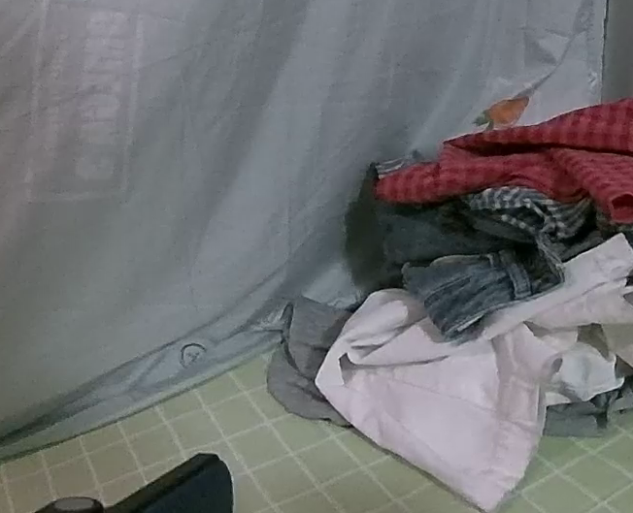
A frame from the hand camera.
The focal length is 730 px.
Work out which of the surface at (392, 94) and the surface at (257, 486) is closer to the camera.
the surface at (257, 486)

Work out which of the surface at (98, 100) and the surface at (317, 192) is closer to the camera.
the surface at (98, 100)

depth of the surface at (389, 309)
60.0 cm

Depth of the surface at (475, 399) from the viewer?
53.3 cm

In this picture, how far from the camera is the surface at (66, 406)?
60.1 cm

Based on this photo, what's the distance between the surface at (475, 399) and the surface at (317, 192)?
25.0 cm

